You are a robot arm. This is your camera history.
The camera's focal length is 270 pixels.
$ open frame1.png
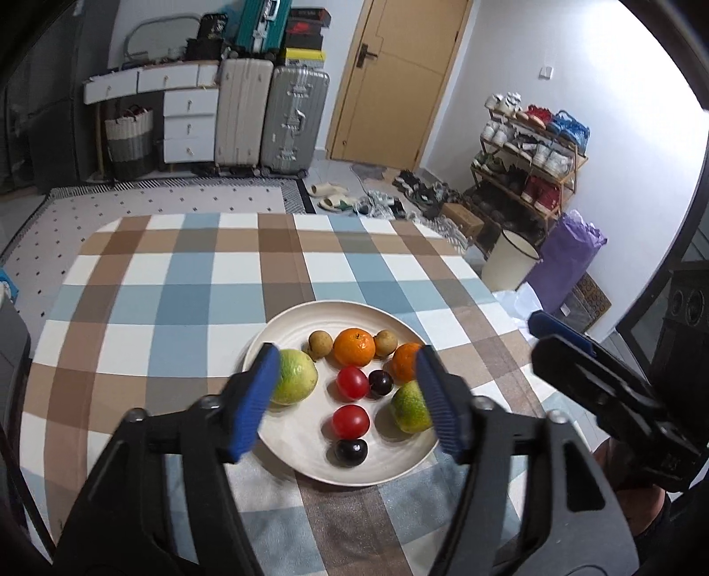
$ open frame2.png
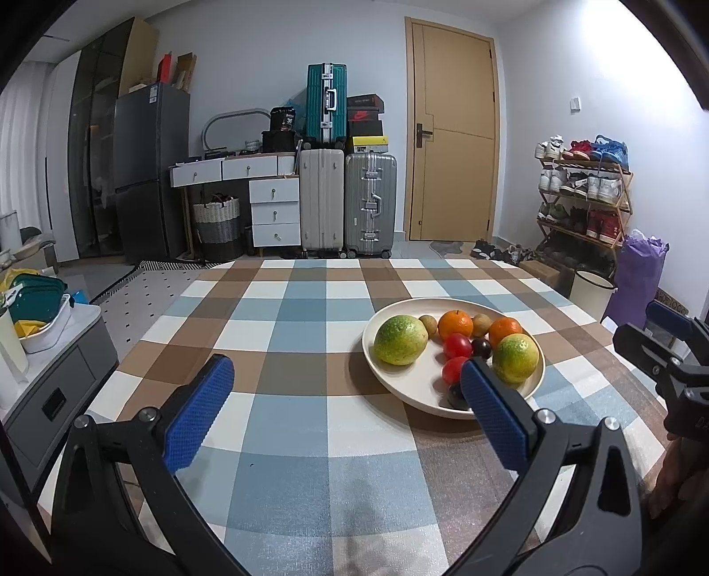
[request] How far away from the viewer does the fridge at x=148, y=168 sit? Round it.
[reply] Approx. 151cm.
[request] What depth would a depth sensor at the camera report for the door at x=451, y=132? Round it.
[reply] Approx. 249cm.
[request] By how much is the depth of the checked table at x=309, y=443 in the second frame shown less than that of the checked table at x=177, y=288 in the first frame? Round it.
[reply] 13cm.
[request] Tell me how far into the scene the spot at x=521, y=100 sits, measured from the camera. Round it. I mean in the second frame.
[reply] Approx. 199cm.
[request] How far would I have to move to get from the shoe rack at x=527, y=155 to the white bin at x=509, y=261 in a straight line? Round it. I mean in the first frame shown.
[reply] Approx. 70cm.
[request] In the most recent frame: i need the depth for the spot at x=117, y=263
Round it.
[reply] Approx. 188cm.
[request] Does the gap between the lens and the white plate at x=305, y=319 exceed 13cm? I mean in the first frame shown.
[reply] Yes.
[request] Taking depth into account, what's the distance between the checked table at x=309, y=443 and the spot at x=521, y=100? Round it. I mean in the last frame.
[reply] Approx. 330cm.
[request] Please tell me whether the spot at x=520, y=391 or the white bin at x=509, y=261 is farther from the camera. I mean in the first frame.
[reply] The white bin at x=509, y=261.
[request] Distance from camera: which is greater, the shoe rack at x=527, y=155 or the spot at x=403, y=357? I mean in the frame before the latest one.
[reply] The shoe rack at x=527, y=155.
